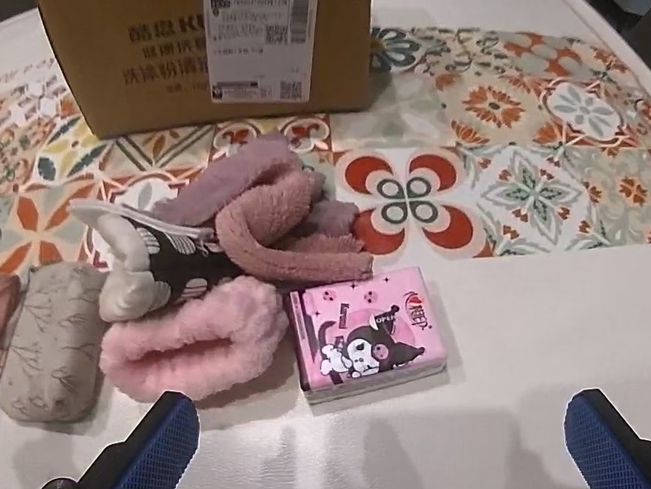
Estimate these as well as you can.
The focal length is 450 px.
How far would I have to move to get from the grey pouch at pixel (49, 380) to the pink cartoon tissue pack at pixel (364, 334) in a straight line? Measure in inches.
6.7 in
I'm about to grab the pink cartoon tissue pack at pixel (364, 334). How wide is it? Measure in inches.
2.7 in
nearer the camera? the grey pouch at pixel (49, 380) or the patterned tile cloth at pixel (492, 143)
the grey pouch
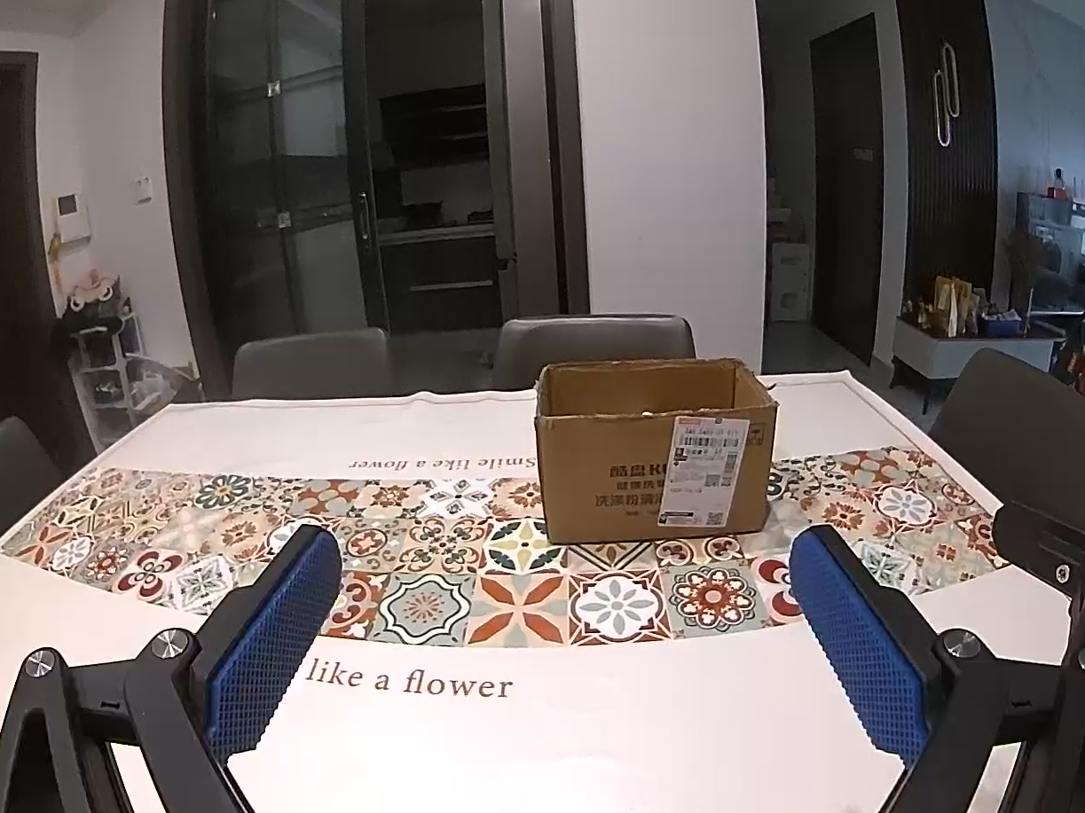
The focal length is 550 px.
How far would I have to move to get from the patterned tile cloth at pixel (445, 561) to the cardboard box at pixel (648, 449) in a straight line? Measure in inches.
9.4 in
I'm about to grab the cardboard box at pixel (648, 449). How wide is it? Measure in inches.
9.0 in
